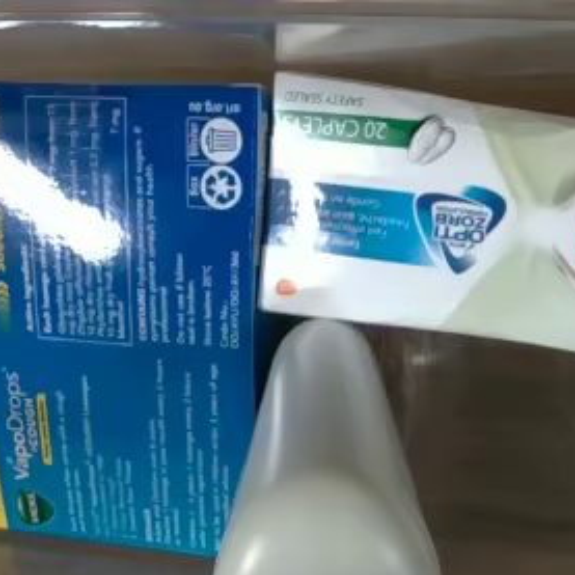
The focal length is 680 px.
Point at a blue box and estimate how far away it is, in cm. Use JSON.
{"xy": [92, 179], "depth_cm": 14.4}
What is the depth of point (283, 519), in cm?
7.9
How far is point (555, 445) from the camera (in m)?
0.180
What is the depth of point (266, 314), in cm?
15.2
